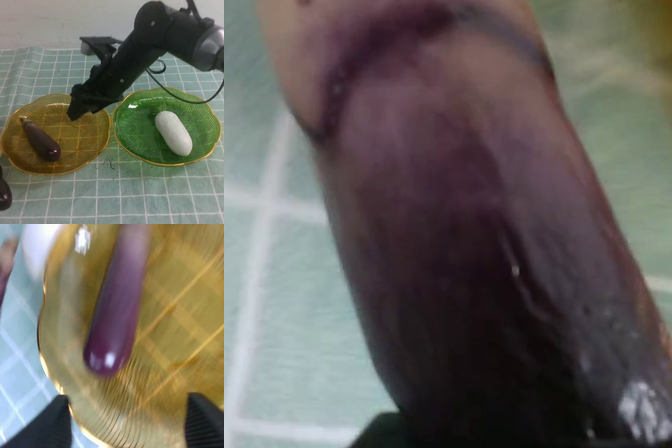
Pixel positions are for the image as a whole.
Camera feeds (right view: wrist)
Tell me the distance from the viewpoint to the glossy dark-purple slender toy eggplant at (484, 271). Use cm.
9.6 cm.
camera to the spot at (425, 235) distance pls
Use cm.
9.8 cm.
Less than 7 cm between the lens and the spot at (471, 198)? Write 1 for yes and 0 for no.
0
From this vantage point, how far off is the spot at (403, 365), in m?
0.102 m.
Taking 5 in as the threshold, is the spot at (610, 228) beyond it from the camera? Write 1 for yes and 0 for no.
0
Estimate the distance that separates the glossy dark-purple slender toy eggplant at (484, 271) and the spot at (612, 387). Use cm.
1.9 cm.
